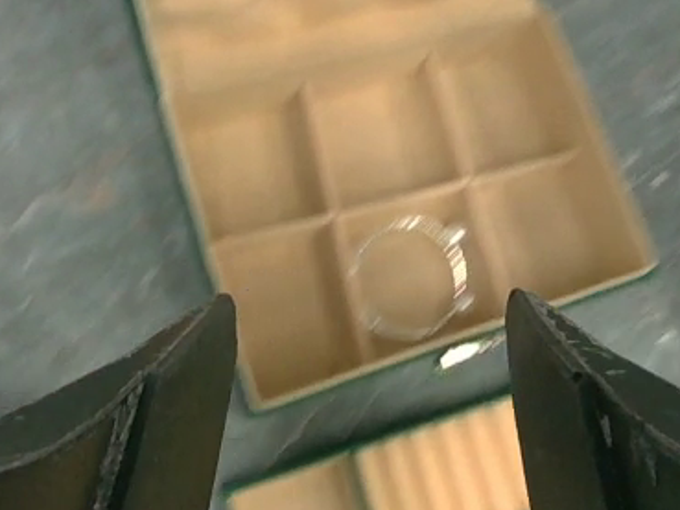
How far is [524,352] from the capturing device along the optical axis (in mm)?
131

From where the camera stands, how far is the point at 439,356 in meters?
0.366

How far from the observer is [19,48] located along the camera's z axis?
42.6cm

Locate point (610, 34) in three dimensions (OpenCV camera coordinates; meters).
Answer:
(0.187, -0.153, 0.482)

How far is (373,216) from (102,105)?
171mm

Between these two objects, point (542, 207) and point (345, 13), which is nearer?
point (345, 13)

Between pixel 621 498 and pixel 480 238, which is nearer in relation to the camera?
pixel 621 498

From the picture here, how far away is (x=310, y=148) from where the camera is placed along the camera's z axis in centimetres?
42.1

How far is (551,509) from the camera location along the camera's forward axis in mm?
113

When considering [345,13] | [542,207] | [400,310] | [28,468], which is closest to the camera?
[28,468]

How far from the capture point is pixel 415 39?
39.5 centimetres

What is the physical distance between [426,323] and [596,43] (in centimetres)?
23.2

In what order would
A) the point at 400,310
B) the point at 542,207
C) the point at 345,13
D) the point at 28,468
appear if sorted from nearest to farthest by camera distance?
1. the point at 28,468
2. the point at 345,13
3. the point at 400,310
4. the point at 542,207

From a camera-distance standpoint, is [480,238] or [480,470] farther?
[480,238]

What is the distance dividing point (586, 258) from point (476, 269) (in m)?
0.075

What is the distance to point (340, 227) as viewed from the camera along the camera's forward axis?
39.0 cm

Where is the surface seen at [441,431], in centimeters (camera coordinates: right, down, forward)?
(5.5, 9.5, 39.1)

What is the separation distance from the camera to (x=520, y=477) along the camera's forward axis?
0.390 metres

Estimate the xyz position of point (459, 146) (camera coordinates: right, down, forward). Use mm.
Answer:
(69, -63, 410)

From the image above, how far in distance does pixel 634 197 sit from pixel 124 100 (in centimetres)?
32.3

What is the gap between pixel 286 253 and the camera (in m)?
0.413

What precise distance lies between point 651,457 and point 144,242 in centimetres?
36.7

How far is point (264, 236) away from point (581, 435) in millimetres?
299
